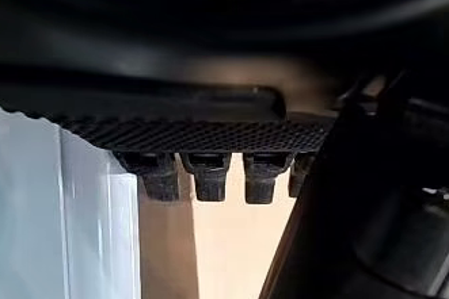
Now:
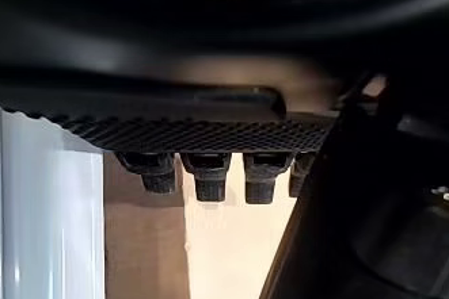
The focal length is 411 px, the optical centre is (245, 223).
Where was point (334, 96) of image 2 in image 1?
on the gripper
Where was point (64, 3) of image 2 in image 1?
on the gripper
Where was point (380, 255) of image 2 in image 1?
on the gripper
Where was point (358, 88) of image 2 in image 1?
on the gripper
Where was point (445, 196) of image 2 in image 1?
on the gripper
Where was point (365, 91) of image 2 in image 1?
on the gripper
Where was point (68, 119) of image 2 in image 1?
on the gripper
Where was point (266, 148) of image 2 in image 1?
on the gripper
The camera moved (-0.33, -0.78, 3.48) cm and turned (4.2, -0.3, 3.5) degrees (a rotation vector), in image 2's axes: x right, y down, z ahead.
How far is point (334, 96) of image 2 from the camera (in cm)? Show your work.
In image 1: it moves with the camera, so can't triangulate
Depth by eye ≈ 6.3 cm
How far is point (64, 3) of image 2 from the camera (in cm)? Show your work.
In image 1: it moves with the camera, so can't triangulate
Depth by eye ≈ 5.2 cm
